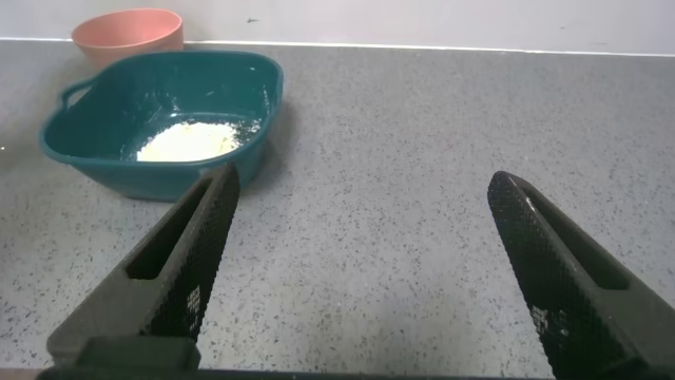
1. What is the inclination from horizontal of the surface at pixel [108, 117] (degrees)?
78°
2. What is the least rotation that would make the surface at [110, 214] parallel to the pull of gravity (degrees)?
90°
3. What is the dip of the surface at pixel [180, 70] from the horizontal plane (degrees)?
73°
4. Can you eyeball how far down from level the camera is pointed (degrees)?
46°
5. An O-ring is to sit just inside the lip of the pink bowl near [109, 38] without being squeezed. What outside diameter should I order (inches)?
5.3 inches
